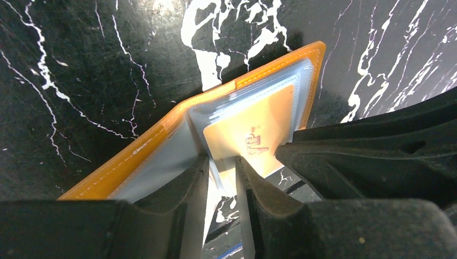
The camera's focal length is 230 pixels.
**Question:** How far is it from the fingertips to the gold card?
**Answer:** 24 millimetres.

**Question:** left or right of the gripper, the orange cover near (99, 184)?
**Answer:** Left.

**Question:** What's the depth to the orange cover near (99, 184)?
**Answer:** 115 millimetres.

